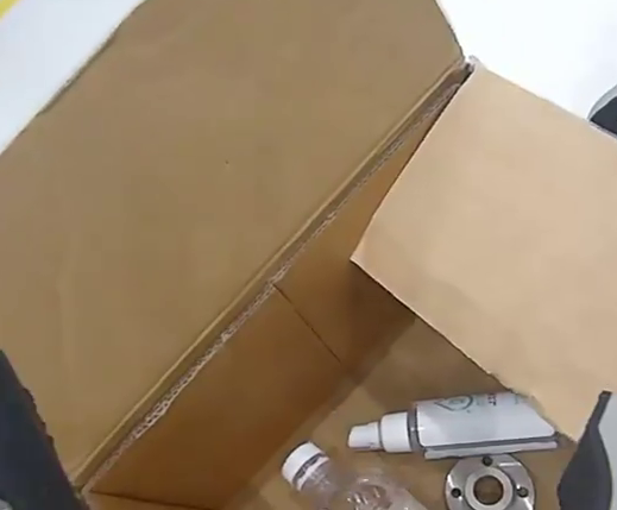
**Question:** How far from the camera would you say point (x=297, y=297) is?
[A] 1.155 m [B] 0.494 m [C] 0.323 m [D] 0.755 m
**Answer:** C

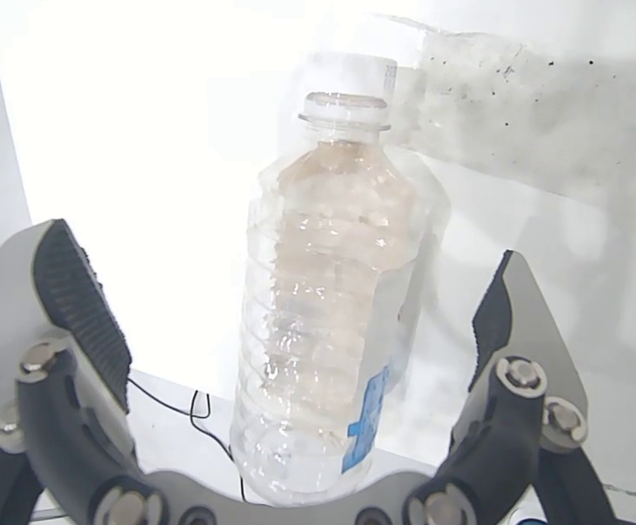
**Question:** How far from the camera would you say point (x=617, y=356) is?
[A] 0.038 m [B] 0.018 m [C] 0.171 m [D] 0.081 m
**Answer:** C

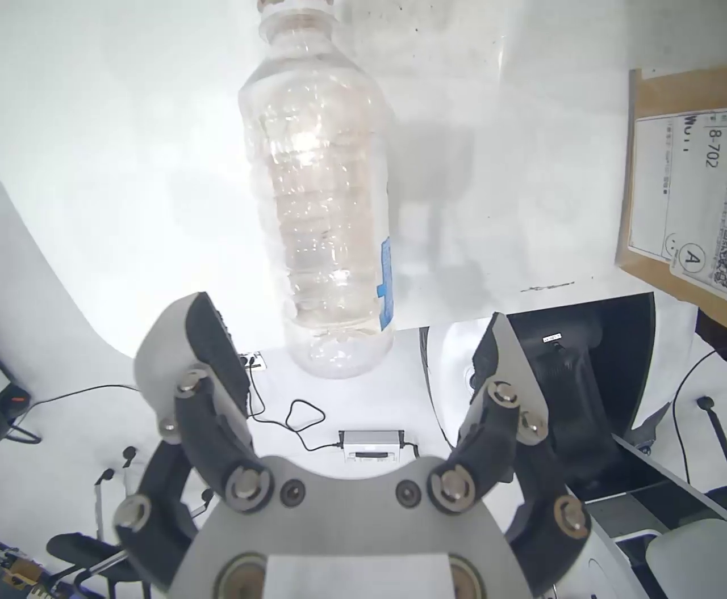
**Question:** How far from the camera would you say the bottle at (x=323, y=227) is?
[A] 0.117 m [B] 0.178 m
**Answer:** A

